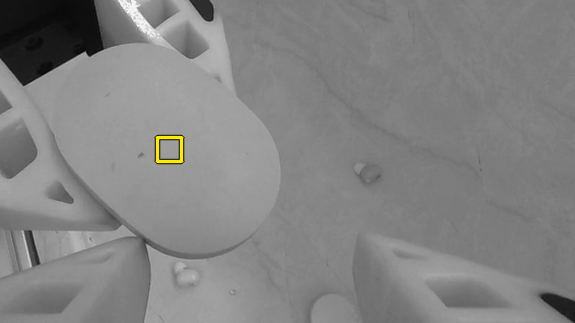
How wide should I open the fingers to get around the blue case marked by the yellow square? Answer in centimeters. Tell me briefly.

Close to 4cm.

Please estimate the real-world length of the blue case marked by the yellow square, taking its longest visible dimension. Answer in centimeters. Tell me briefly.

Around 6cm, longest side.

